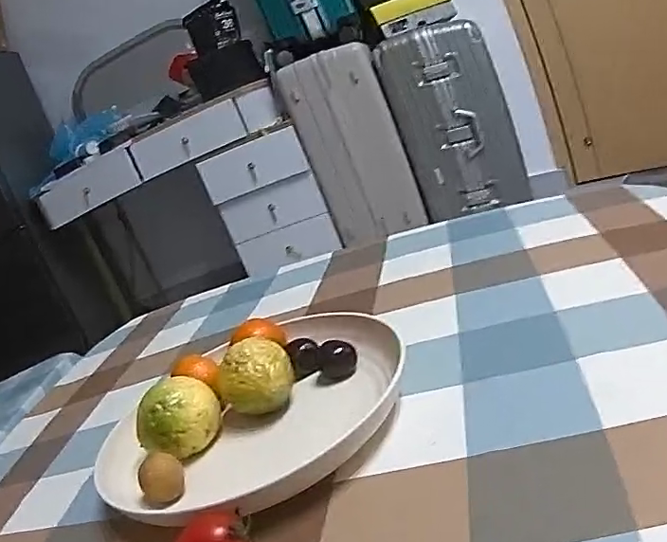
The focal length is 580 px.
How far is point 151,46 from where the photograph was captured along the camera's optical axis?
2.192 meters

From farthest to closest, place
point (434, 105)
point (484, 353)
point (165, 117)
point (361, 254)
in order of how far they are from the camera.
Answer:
point (165, 117) → point (434, 105) → point (361, 254) → point (484, 353)

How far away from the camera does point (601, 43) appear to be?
2089mm

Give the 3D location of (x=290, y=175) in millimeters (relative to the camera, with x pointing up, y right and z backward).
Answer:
(317, -137, -1896)

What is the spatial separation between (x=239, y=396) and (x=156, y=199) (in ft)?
7.050

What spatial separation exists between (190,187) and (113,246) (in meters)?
0.397

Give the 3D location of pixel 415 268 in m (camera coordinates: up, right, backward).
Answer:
(0.003, 0.072, -0.514)

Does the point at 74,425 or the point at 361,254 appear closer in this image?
the point at 74,425

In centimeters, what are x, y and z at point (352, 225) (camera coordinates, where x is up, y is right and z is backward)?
(15.2, 6.4, -193.9)

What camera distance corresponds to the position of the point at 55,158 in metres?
2.114

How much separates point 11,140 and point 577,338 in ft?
7.568

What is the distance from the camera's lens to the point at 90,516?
313mm

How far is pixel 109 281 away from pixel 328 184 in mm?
1014

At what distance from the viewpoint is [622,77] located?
2122 mm

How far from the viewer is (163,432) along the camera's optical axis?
311 mm

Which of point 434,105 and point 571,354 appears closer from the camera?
point 571,354

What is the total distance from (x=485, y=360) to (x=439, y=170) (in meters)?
1.563

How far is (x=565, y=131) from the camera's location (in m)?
2.237

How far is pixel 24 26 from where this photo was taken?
221.0 centimetres

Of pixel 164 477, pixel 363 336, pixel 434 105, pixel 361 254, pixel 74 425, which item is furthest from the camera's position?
pixel 434 105

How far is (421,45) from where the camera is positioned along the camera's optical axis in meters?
1.695

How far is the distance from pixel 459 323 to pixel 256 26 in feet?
5.957

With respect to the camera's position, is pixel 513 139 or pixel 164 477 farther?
pixel 513 139
